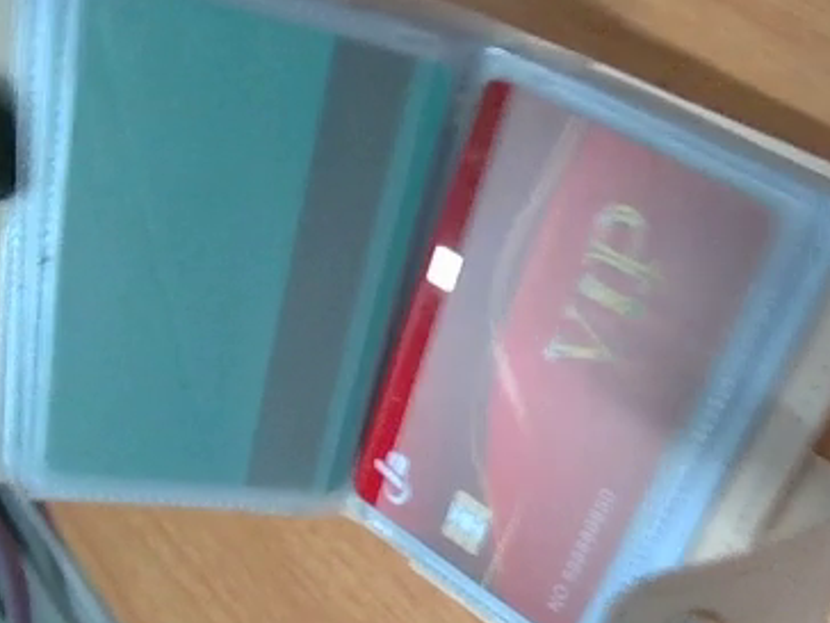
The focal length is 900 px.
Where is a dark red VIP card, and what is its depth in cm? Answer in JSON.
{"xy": [591, 268], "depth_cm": 14.2}
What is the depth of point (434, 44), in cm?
14.4
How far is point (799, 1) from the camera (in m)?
0.138
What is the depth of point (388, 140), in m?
0.148
